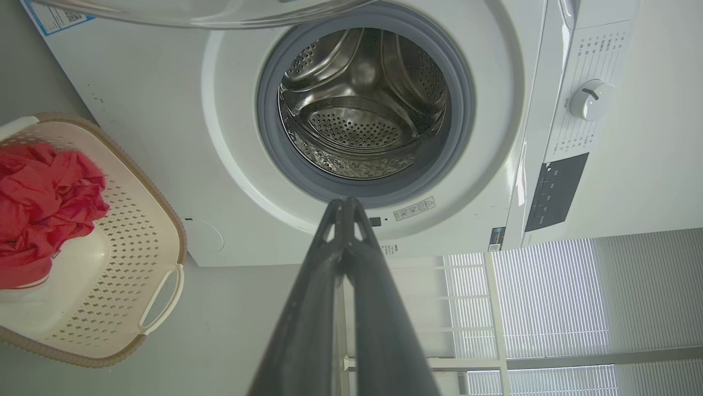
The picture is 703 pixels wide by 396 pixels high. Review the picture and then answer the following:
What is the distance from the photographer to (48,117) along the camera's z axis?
295mm

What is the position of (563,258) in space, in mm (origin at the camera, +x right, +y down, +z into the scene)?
(1297, 413, 1591)

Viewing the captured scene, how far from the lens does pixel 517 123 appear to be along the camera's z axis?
41.0cm

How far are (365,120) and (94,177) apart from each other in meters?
0.62

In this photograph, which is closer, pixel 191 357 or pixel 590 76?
pixel 590 76

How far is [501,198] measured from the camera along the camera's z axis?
48.8 centimetres

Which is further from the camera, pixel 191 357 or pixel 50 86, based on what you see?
pixel 191 357

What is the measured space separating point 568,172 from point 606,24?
0.23m

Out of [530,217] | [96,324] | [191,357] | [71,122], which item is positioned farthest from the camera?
[191,357]

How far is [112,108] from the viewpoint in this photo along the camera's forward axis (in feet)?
1.46

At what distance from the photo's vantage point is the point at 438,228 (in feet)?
1.76

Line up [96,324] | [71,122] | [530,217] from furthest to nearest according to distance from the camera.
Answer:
1. [530,217]
2. [96,324]
3. [71,122]

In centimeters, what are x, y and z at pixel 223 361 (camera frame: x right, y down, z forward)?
(-36.3, 49.4, 76.7)

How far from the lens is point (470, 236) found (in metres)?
0.54

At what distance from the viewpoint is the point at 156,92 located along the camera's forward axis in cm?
42.3

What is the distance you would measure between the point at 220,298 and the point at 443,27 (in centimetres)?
85.8

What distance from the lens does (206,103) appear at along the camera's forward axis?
1.411 feet

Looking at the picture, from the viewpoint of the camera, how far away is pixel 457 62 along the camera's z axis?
37.8 centimetres

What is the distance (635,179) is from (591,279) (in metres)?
1.46

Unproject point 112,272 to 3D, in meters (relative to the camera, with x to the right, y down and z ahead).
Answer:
(-0.419, 0.145, 0.464)

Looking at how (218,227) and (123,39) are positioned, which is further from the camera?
(218,227)

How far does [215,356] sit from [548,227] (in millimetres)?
890

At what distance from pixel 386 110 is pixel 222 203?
50.7 centimetres
